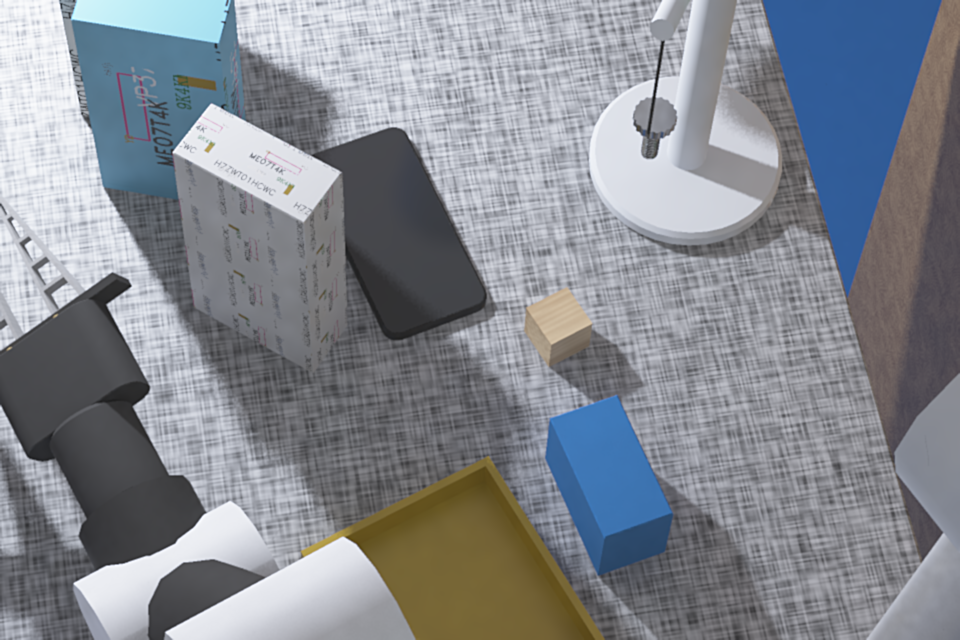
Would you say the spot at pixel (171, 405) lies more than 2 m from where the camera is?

no

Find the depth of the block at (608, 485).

~1.48 m

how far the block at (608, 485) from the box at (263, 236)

~0.25 m

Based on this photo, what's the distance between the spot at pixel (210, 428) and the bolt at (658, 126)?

~0.36 m

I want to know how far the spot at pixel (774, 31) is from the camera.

~2.79 m

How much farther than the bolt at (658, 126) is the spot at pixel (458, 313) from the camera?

~0.21 m

